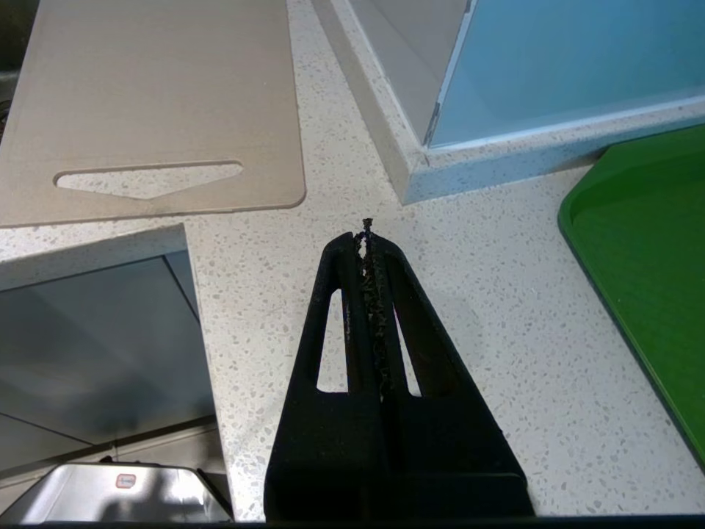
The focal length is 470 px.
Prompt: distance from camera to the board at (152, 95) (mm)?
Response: The depth is 393mm.

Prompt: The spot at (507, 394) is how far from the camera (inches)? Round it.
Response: It's 12in away.

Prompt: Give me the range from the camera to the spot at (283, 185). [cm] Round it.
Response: 36cm.

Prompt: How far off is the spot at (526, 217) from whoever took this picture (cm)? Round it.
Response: The camera is 38cm from the spot at (526, 217).

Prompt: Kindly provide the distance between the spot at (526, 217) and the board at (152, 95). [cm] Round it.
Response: I'd say 33cm.

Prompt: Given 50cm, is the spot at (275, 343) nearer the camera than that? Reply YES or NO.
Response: YES

